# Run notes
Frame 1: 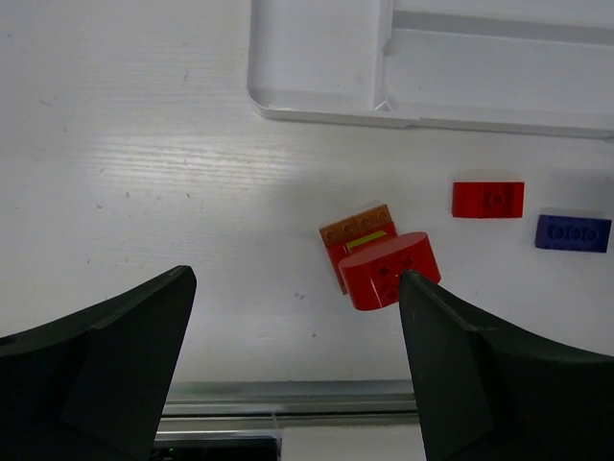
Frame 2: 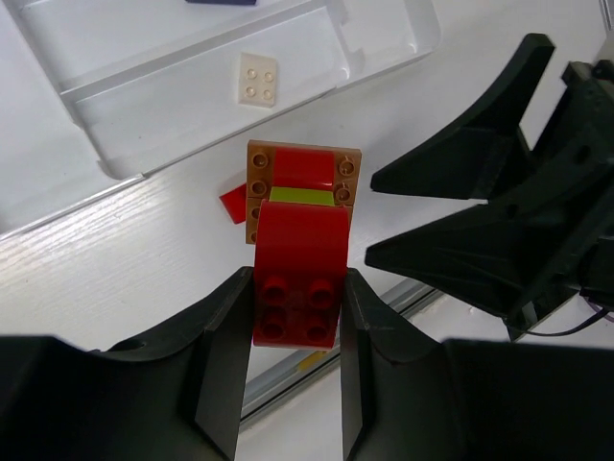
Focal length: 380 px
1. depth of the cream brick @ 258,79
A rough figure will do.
about 363 millimetres
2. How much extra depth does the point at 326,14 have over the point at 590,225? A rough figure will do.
about 236 millimetres
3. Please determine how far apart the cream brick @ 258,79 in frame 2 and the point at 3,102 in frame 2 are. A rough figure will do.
about 213 millimetres
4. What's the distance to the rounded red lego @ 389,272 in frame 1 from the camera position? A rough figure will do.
about 235 millimetres
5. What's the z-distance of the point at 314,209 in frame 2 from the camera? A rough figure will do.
about 138 millimetres
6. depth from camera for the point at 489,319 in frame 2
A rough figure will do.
about 499 millimetres
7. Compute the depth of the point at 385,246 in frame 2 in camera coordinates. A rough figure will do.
about 198 millimetres
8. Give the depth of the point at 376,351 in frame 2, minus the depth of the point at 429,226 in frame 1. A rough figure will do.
-273 millimetres
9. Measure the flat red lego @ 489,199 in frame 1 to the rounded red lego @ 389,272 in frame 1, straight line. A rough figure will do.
about 148 millimetres
